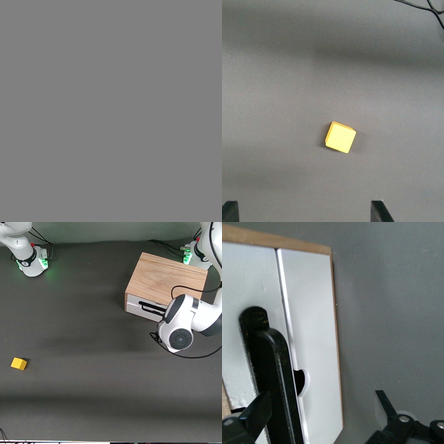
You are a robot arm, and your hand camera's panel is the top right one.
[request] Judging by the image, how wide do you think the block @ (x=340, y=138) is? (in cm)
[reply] Looks like 5.7 centimeters.
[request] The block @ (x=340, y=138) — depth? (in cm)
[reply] 46.6 centimeters from the camera.
